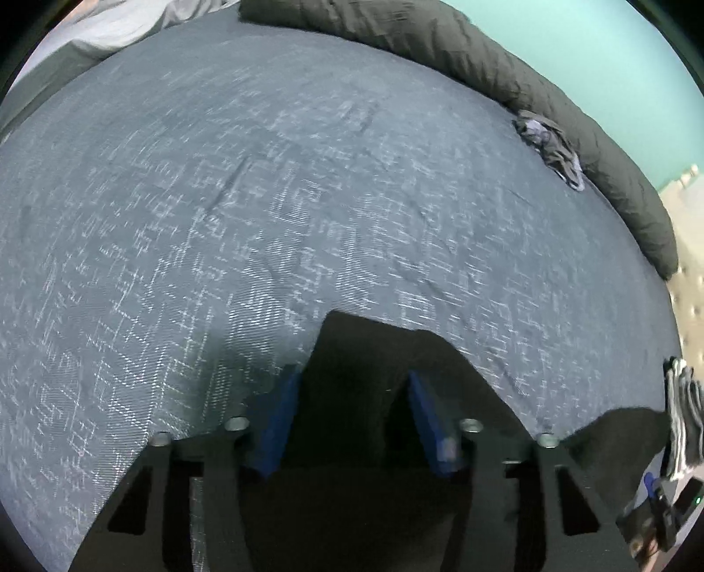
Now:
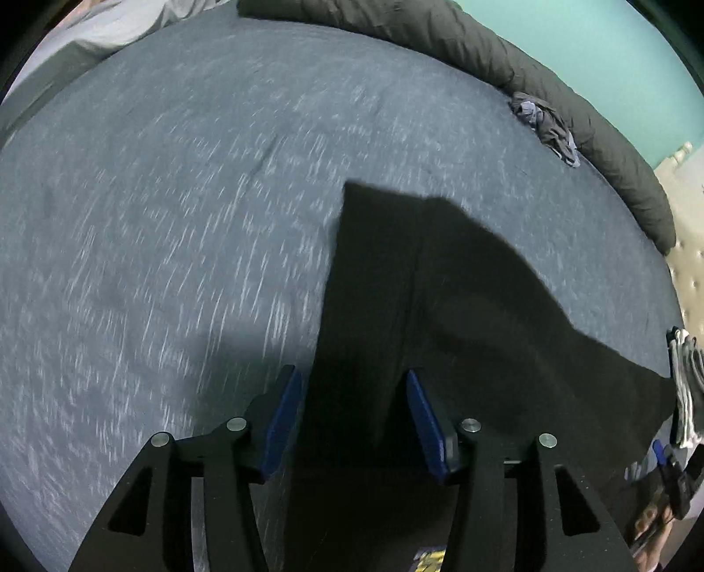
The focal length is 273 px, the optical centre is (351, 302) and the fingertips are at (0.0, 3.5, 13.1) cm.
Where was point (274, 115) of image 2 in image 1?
[246, 135]
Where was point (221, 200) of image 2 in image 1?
[173, 241]
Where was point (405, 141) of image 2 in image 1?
[389, 166]
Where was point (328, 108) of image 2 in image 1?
[308, 126]
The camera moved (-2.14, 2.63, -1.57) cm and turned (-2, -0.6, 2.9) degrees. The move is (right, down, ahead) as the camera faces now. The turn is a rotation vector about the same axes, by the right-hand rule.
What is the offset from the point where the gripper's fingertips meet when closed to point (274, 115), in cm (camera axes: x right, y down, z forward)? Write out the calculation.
Same point in image 1: (246, 135)
Lens distortion: too large to triangulate
Estimated depth ~ 18.3 cm
Right of the camera ~ -6.4 cm
Down from the camera ~ -15.7 cm
Offset = (right, down, depth) - fingertips = (-6.4, -15.7, 18.3) - (0.0, 3.5, 13.1) = (-6.4, -19.2, 5.2) cm
Would closing now pinch that exact spot? no
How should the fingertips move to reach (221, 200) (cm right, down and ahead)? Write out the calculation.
Same point in image 1: (173, 241)
Lens distortion: too large to triangulate
Estimated depth ~ 14.0 cm
Right of the camera ~ -7.6 cm
Down from the camera ~ -6.0 cm
Offset = (right, down, depth) - fingertips = (-7.6, -6.0, 14.0) - (0.0, 3.5, 13.1) = (-7.6, -9.5, 0.9) cm
Would closing now pinch that exact spot? no
